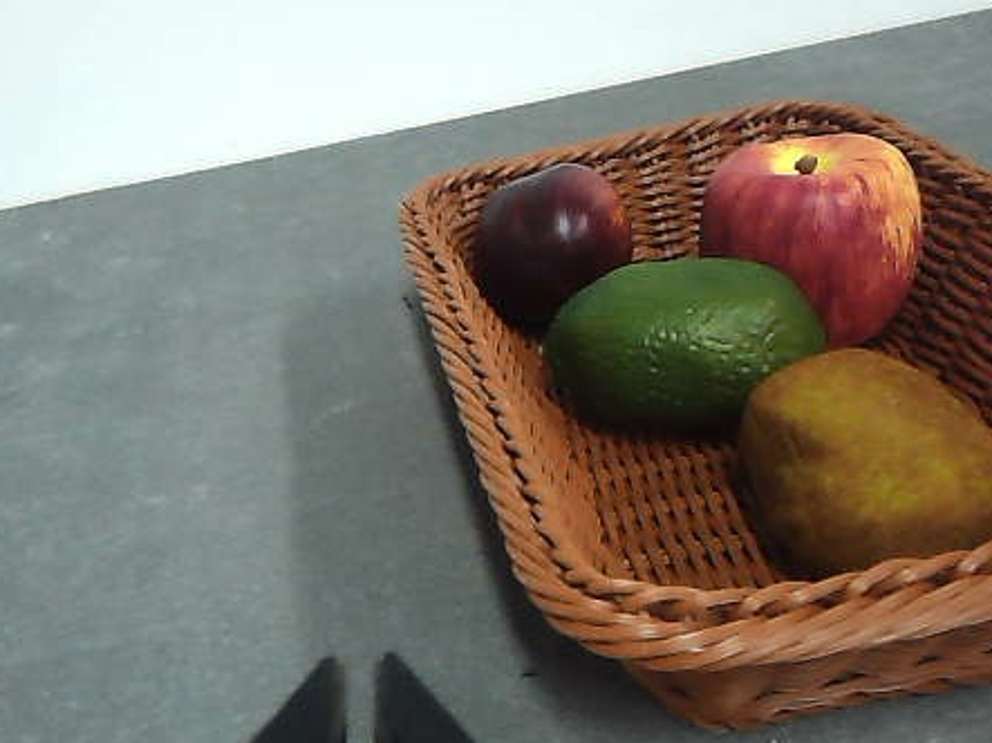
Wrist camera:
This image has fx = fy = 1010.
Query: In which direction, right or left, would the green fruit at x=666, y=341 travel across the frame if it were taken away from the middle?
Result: right
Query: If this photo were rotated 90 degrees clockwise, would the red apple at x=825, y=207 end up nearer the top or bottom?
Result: bottom
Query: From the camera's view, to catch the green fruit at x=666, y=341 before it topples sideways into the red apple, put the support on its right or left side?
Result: right
